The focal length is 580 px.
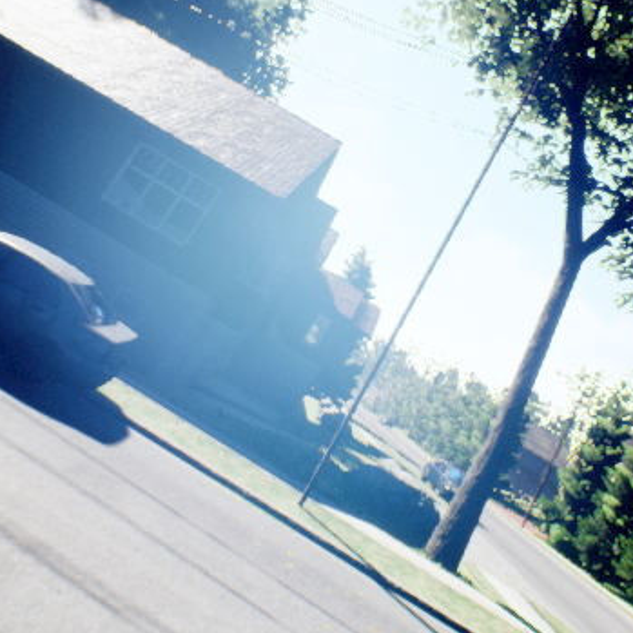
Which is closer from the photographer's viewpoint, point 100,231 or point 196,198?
point 100,231

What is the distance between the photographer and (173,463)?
959 centimetres

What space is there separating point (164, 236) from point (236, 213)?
219 cm

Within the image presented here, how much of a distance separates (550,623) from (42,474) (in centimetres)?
1324

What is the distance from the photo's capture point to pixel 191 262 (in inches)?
663

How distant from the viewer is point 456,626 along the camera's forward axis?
10183mm

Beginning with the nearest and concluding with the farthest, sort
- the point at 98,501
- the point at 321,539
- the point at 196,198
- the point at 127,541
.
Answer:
the point at 127,541 → the point at 98,501 → the point at 321,539 → the point at 196,198

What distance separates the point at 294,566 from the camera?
8.40 m

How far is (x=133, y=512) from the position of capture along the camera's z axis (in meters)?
6.91

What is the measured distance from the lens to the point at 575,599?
23.5 m

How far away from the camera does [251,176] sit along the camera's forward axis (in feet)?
55.6

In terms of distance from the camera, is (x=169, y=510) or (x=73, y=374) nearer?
(x=169, y=510)

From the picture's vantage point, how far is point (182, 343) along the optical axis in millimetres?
18533

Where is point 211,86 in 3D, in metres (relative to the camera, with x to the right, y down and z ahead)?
(-3.95, -8.76, 20.89)

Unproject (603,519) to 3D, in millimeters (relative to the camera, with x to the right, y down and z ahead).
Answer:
(18998, 12972, 40356)

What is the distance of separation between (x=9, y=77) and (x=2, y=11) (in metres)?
2.94

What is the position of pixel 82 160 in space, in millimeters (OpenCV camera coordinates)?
(-6911, -4716, 16870)

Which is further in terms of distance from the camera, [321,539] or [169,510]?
[321,539]

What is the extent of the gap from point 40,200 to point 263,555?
13.1m

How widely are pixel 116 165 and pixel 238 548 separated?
41.7 ft

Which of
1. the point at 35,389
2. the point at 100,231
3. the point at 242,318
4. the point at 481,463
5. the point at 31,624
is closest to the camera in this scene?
the point at 31,624

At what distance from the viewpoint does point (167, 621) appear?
5281 mm

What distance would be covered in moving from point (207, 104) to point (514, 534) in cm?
3102
